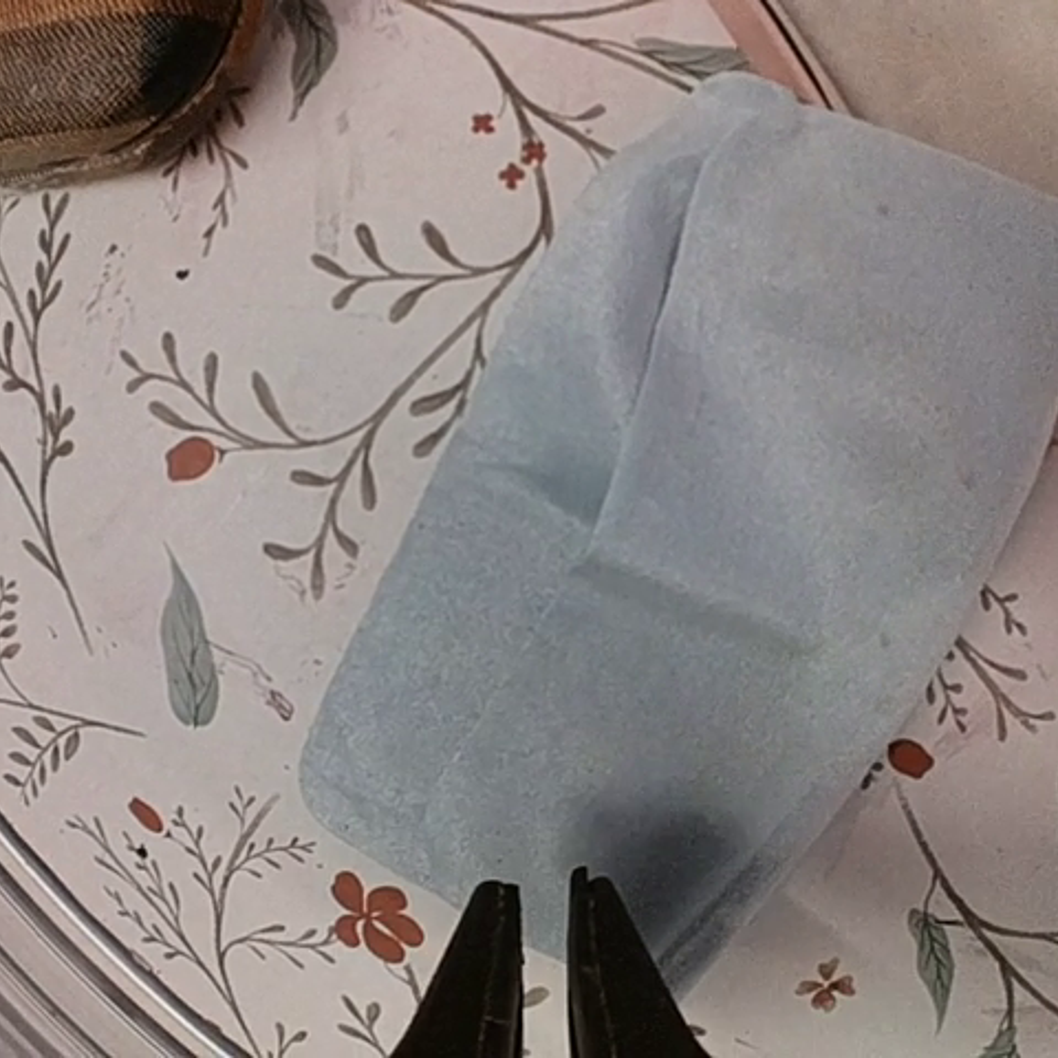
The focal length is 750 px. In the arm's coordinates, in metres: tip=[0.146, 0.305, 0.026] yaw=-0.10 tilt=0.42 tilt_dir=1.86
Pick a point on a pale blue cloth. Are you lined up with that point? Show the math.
Pale blue cloth: pixel (737, 472)
Where the gripper would land: (558, 857)
Gap right in the picture ≈ 0.024 m
Gap up in the picture ≈ 0.058 m
Picture right, in the arm's axes = (cos(yaw), sin(yaw)) = (cos(-0.10), sin(-0.10)) = (0.995, -0.100)
Picture up, in the arm's axes = (-sin(yaw), cos(yaw)) = (0.100, 0.995)
Move = gap right × picture right + gap up × picture up = 0.024 × (0.995, -0.100) + 0.058 × (0.100, 0.995) = (0.030, 0.055) m
Goal = tip + move = (0.146, 0.305) + (0.030, 0.055) = (0.176, 0.360) m
Length of the move = √(0.030² + 0.055²) = 0.063 m
Lined up (within 0.02 m)? 0.063 ≥ 0.02, so no
